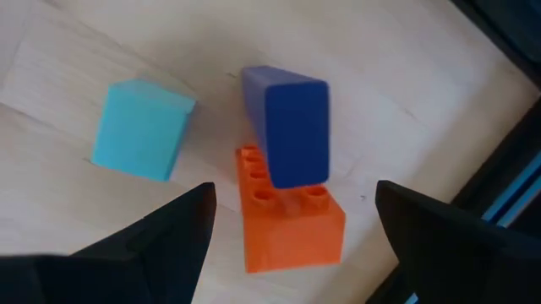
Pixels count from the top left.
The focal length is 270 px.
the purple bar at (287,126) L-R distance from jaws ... Left by 0.6 cm.
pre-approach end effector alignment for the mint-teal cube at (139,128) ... Left by 5.5 cm / up by 3.0 cm.
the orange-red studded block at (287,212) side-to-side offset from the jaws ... Left by 0.5 cm.
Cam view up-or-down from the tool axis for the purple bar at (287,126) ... Up.
